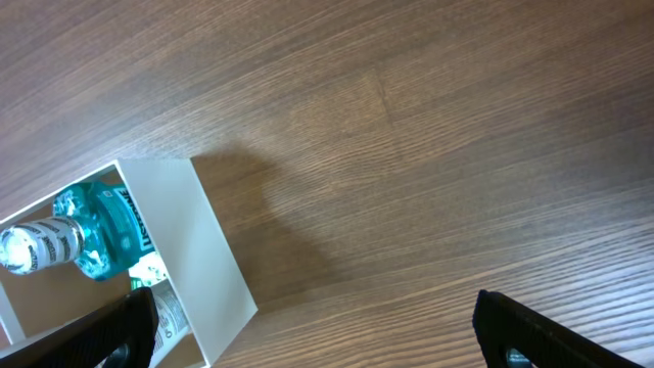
Prompt: Relative to the gripper, is the bottle at (94, 235) on the left?
[A] Yes [B] No
Response: [A] Yes

Prompt: Does the TCP fall short of the bottle at (94, 235) after 2.4 inches along its heading?
[A] No [B] Yes
Response: [B] Yes

